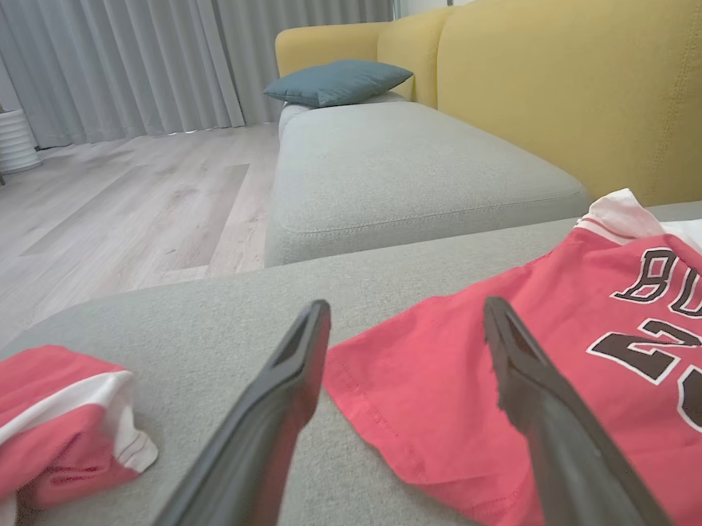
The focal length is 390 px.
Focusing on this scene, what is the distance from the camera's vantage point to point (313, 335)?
0.090m

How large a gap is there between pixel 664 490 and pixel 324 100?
1.597 meters

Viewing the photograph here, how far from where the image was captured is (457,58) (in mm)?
1269

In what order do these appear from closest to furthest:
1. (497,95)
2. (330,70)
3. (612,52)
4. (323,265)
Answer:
(323,265) < (612,52) < (497,95) < (330,70)

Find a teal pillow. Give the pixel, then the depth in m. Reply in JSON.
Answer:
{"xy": [337, 81], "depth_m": 1.598}

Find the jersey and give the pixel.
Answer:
(612, 419)

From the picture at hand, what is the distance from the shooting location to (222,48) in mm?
3314

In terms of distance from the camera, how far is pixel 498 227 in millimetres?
602

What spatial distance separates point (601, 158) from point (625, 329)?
1.767 feet

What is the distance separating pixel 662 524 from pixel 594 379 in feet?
0.593

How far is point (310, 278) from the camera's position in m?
0.389

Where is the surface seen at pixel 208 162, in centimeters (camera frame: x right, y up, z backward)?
(-85.4, 61.2, -251.6)

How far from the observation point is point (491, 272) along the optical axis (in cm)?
34.0

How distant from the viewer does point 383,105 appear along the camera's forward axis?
1.434m

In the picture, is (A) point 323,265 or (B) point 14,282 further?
(B) point 14,282

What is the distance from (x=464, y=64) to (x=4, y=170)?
117.33 inches

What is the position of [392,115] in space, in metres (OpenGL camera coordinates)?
(0.129, 0.460, -1.220)

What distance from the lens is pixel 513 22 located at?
2.984 ft

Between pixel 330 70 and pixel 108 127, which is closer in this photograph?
pixel 330 70
